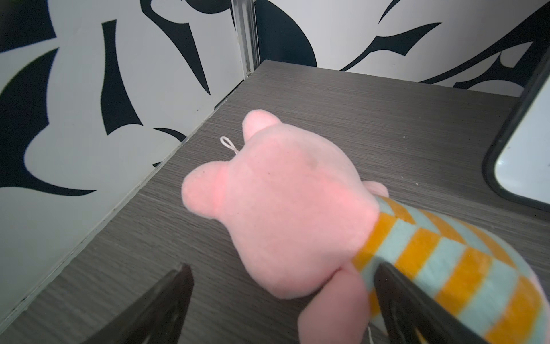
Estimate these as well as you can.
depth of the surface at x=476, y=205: 18.8 centimetres
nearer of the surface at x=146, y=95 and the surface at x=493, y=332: the surface at x=493, y=332
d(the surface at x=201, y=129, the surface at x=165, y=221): 14.8 centimetres
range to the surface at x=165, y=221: 19.1 centimetres
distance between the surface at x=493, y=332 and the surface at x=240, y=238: 11.0 centimetres
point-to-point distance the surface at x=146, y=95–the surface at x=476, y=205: 40.4 centimetres
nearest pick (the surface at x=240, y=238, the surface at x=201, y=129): the surface at x=240, y=238
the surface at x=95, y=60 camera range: 20.7 centimetres
